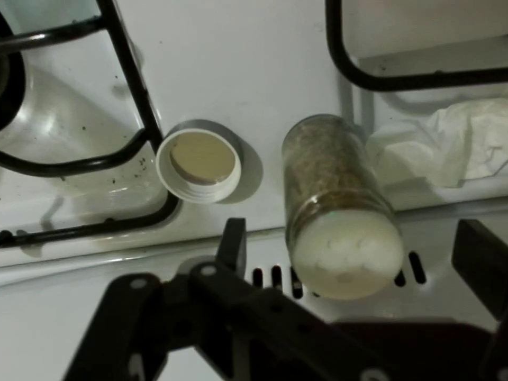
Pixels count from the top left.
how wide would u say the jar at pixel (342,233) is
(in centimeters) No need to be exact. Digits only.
4
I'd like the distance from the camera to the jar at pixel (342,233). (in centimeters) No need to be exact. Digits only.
13
